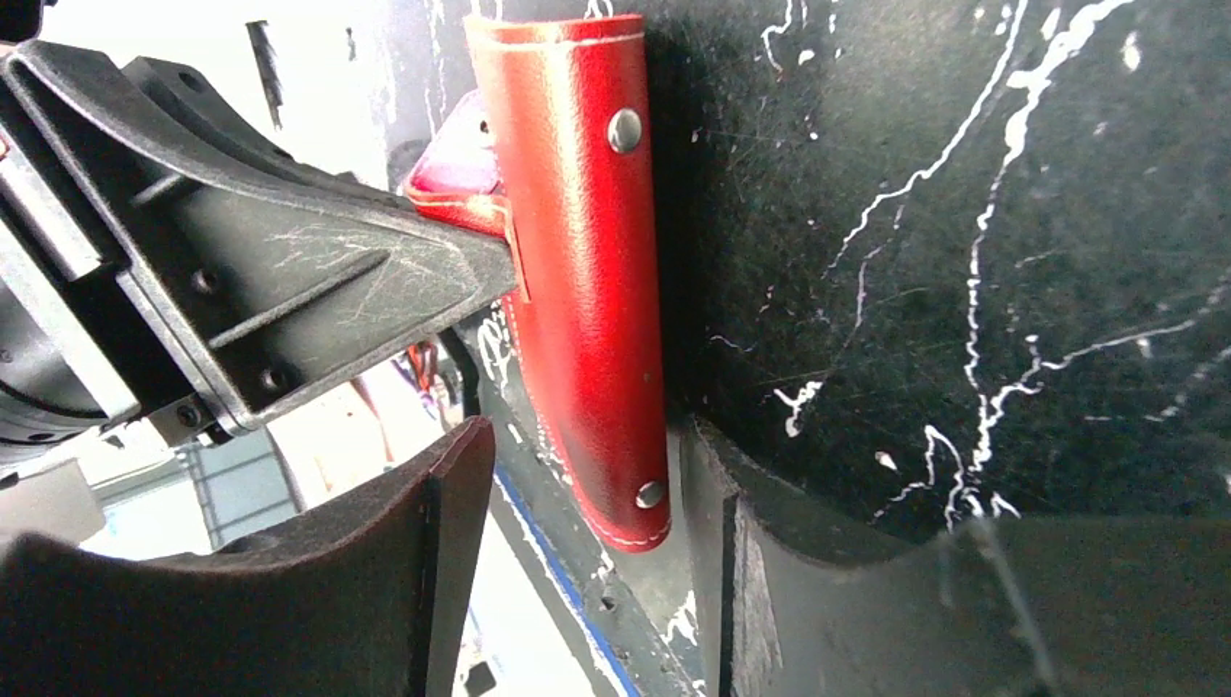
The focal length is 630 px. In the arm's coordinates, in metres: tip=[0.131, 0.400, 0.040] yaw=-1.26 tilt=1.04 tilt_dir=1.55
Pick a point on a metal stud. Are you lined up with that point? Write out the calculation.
Metal stud: at (626, 122)
Where the gripper would land if lowered straight down: (583, 429)
Error right in the picture ≈ 0.012 m
Error up in the picture ≈ 0.073 m
Picture right, in the arm's axes = (cos(yaw), sin(yaw)) = (cos(-1.26), sin(-1.26)) = (0.306, -0.952)
Picture up, in the arm's axes = (-sin(yaw), cos(yaw)) = (0.952, 0.306)
Move = error right * picture right + error up * picture up = 0.012 * (0.306, -0.952) + 0.073 * (0.952, 0.306) = (0.073, 0.011) m
Target = tip + move = (0.131, 0.400) + (0.073, 0.011) = (0.204, 0.411) m
Distance to move = sqrt(0.073^2 + 0.011^2) = 0.074 m
Lined up (within 0.02 m)? 0.074 >= 0.02, so no
